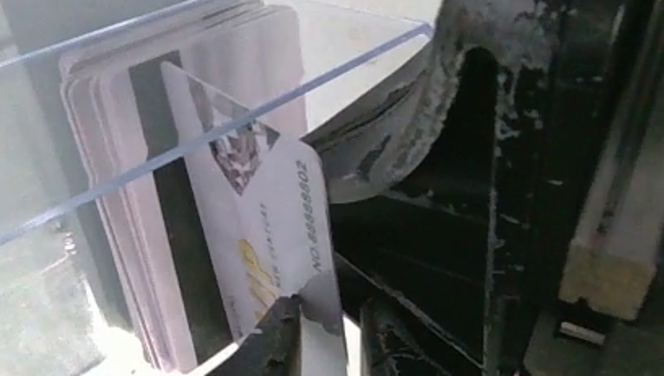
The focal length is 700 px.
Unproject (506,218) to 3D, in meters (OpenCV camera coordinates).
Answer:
(0.021, 0.004, 0.085)

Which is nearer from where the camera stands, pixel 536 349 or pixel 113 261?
pixel 536 349

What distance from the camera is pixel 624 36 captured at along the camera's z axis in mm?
66

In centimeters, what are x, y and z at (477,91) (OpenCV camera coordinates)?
(1.7, -1.1, 8.4)

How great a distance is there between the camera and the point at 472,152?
9.7 cm

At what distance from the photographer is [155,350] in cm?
20.3

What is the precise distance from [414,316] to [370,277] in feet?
0.038

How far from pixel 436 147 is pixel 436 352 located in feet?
0.165

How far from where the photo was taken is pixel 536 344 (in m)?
0.097

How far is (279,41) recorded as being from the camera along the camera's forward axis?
0.611ft

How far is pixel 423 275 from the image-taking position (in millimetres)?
131

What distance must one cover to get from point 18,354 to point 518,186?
14.4 cm

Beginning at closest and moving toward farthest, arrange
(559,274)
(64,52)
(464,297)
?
1. (559,274)
2. (464,297)
3. (64,52)

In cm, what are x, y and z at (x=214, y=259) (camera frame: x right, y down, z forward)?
(-3.2, 2.0, 19.0)

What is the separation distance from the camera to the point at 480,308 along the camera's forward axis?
4.94 inches

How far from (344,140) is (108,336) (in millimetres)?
103

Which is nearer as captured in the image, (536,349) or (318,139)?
(536,349)

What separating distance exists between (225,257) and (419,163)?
3.74 inches

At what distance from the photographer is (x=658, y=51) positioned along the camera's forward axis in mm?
73

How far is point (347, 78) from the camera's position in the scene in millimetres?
232

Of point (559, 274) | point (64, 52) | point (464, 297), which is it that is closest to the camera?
point (559, 274)

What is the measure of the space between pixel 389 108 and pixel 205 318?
0.337 feet

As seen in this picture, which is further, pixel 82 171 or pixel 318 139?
pixel 82 171
